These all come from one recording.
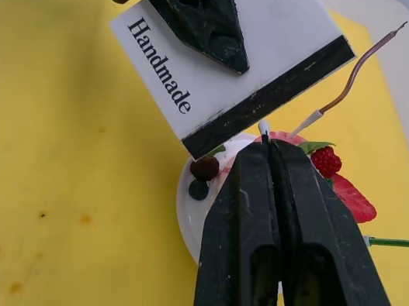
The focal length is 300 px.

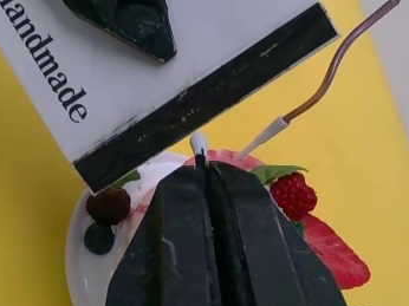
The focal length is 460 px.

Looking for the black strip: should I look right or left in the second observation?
right
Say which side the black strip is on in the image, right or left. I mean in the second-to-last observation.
right
